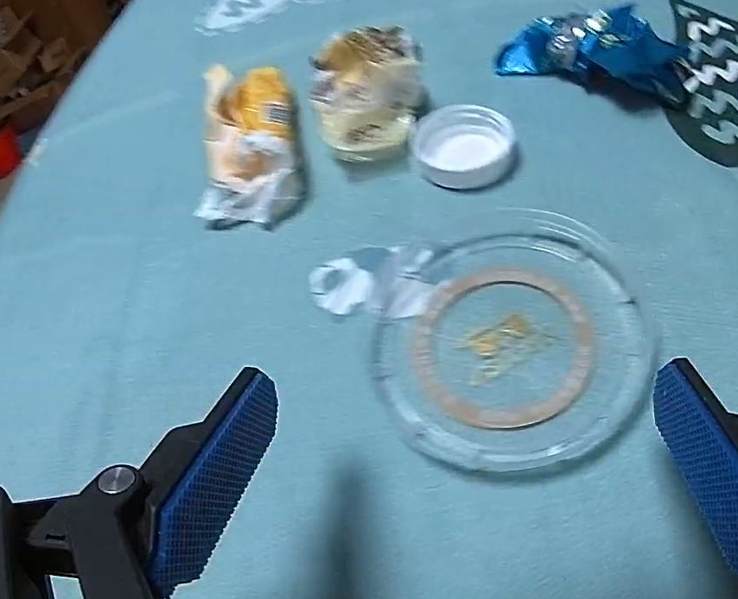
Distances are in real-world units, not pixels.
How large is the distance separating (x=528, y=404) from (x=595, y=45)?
15.3 centimetres

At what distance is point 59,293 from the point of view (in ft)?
0.74

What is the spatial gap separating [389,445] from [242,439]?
6.0cm

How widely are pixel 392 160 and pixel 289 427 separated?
0.12m

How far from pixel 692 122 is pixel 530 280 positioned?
113 mm

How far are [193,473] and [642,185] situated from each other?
180 mm

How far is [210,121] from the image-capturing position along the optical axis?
241 mm

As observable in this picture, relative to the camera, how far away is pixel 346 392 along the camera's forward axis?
16.6 cm

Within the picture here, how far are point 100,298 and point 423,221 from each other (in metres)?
0.15

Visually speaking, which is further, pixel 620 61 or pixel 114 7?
pixel 114 7

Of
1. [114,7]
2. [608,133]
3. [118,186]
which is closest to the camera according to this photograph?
[608,133]

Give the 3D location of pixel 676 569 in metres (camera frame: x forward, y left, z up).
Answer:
(0.111, -0.076, -0.076)

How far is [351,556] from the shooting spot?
13.7cm

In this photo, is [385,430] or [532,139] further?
[532,139]

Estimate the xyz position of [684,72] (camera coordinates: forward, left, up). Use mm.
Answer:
(210, -154, 110)

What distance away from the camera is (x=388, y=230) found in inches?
7.78

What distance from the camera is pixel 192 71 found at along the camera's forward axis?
1.030ft

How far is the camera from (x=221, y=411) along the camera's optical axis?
0.334 feet

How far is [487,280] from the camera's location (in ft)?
0.57

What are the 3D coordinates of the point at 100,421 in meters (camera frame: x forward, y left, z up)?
(0.181, 0.103, -0.049)

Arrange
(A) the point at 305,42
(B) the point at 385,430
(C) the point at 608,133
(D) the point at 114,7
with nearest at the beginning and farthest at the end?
1. (B) the point at 385,430
2. (C) the point at 608,133
3. (A) the point at 305,42
4. (D) the point at 114,7

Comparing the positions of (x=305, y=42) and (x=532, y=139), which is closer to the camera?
(x=532, y=139)

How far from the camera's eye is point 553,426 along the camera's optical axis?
143 mm
